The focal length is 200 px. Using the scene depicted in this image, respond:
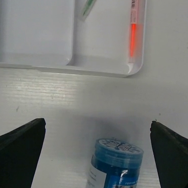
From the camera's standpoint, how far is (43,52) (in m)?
0.27

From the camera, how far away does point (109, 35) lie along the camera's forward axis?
0.917 ft

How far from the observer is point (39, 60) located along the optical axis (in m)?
0.27

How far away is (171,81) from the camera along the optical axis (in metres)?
0.29

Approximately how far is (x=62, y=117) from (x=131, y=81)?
112 millimetres

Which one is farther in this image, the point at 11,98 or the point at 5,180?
the point at 11,98

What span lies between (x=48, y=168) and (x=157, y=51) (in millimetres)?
233

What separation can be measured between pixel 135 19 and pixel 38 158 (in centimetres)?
22.5

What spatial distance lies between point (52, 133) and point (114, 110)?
0.307 ft

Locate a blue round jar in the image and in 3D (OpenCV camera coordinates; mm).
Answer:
(114, 180), at (24, 100, 218)

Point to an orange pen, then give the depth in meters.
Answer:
[134, 22], 0.275 meters

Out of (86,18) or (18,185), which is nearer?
(18,185)

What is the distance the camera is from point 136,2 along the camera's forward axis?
0.28m

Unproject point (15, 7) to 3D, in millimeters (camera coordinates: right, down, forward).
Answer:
(-106, -117, 272)

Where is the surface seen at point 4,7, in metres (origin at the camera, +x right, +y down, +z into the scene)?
(-0.120, -0.116, 0.271)

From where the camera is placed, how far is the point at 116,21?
11.02 inches

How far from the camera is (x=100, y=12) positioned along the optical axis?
279 mm

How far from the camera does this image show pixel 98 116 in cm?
28.1
